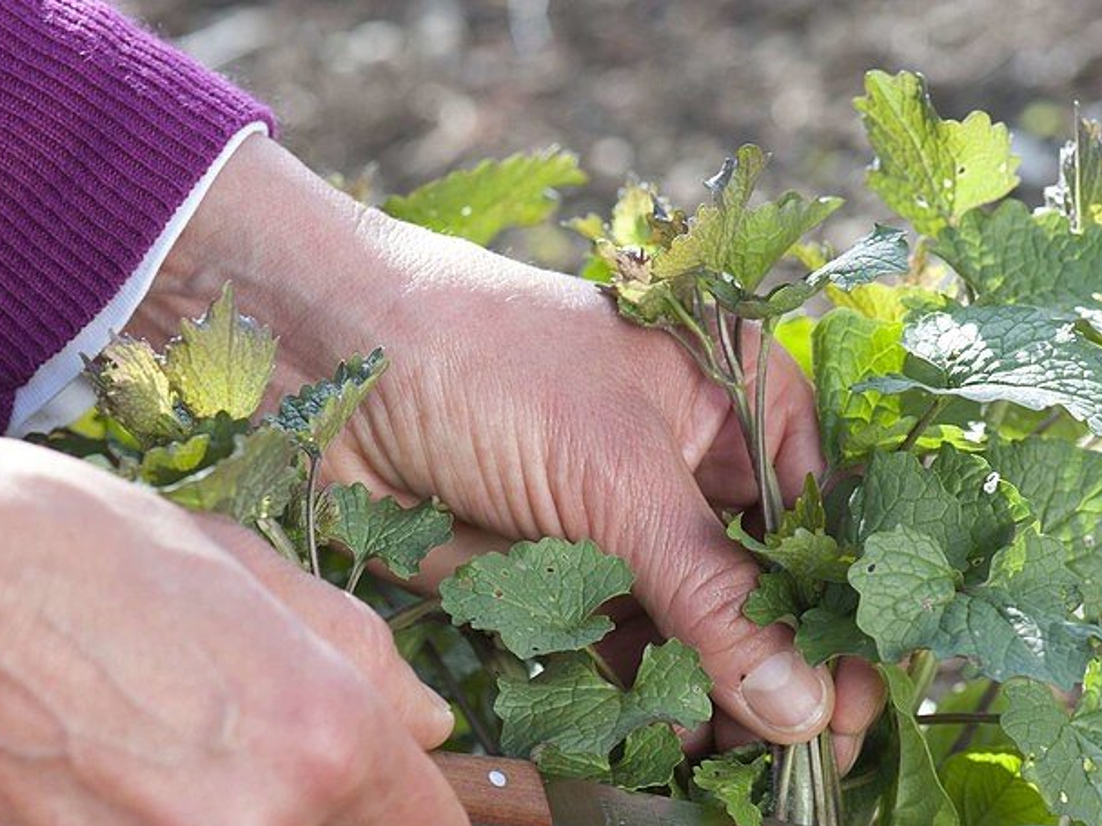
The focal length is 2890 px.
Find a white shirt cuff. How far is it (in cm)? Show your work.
Pixel: (64, 369)
Opposite edges: (15, 436), (258, 120)
Size in the image = sqrt((258 - 15)^2 + (436 - 120)^2) = 399 px
Actual size: about 11.2 cm
Depth = focal length * actual size / size in the image = 2890 * 11.2 / 399 = 81.1 cm
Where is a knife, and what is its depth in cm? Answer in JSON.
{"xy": [652, 825], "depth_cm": 72.5}
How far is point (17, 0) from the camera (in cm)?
79.5
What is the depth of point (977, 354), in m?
0.711
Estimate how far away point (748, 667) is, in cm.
72.9
